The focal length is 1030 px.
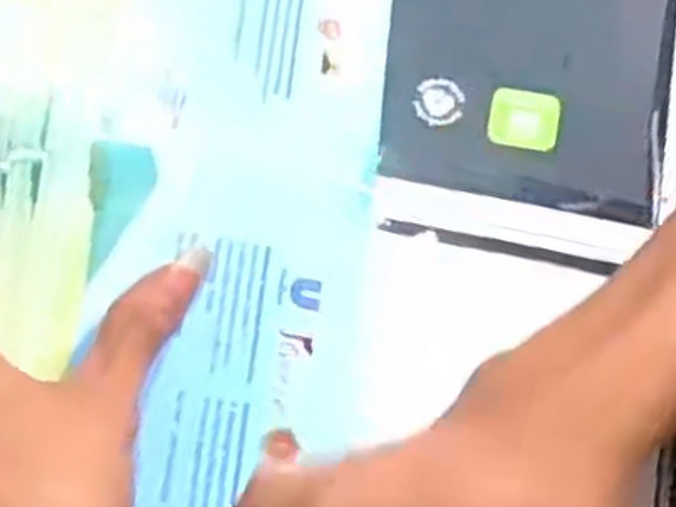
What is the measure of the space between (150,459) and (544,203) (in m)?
0.172

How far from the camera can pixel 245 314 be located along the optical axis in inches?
13.90

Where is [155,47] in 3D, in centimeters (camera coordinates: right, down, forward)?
(-6.6, -7.4, 36.6)

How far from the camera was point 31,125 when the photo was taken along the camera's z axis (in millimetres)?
355

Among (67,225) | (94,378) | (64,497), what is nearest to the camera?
(64,497)

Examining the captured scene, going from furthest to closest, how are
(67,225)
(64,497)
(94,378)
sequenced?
1. (67,225)
2. (94,378)
3. (64,497)

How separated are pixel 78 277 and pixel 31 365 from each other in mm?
33

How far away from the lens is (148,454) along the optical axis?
1.109ft

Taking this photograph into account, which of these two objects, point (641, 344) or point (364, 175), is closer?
point (641, 344)

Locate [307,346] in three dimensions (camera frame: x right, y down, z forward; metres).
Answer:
(-0.011, 0.032, 0.356)

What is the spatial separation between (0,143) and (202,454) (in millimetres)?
126

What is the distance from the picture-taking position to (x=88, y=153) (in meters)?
0.355

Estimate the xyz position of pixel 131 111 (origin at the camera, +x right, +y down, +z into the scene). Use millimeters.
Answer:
(-73, -50, 360)

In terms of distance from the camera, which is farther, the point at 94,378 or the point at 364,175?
the point at 364,175

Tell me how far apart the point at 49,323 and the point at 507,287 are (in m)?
0.161

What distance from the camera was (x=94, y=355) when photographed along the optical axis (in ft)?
1.046

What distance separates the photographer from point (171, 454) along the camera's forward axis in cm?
33.9

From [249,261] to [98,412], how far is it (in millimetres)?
79

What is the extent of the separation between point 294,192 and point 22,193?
0.308 ft

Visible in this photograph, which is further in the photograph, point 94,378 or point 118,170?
point 118,170

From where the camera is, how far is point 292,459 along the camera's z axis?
0.345 metres

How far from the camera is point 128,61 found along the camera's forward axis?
365 mm

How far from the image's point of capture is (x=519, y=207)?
389mm
